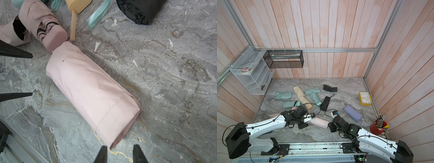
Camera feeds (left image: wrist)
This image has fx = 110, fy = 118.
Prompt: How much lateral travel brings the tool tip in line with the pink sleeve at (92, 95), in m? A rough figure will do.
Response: 0.04 metres to the left, approximately.

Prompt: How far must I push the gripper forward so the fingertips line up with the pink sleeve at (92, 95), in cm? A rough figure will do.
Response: About 6 centimetres, forward only.

